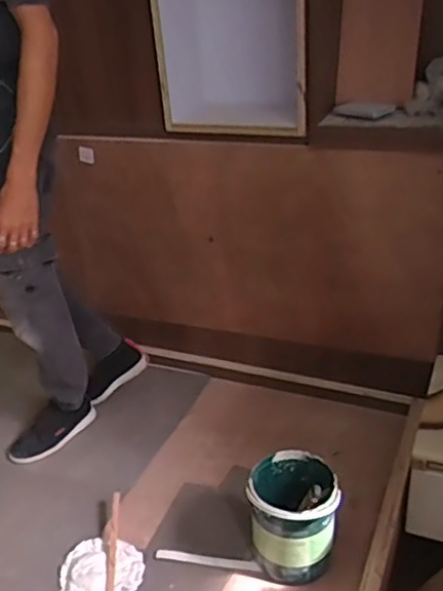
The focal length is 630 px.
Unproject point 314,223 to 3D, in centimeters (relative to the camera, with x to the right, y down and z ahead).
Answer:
(22.1, -17.0, 151.7)

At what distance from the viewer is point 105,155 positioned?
1711 mm

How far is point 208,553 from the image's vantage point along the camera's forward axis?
4.140 ft

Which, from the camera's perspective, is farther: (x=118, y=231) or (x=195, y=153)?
(x=118, y=231)

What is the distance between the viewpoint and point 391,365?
5.179 feet

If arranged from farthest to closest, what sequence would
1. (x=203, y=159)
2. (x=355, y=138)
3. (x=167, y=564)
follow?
1. (x=203, y=159)
2. (x=355, y=138)
3. (x=167, y=564)

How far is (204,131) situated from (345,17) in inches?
16.97

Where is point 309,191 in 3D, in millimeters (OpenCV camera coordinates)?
(203, -240, 1485)

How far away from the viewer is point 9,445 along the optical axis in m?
1.732

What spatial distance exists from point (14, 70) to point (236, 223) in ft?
2.211

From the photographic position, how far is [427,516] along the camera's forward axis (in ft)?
4.297

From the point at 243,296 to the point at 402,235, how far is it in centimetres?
52.1

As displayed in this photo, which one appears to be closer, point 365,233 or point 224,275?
point 365,233

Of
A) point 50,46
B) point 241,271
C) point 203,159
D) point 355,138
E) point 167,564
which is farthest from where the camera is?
point 241,271

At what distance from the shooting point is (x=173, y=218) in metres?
1.741

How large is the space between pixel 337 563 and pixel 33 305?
98.3 cm

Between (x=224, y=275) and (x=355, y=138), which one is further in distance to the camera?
(x=224, y=275)

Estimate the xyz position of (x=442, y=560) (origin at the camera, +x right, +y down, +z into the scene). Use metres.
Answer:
(0.477, 0.572, 1.322)

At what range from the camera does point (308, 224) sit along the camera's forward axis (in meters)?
1.523

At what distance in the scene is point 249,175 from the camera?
1.527 m

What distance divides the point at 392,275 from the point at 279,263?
0.957ft

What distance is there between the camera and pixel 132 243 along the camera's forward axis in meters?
1.905

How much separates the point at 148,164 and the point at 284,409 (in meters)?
0.729
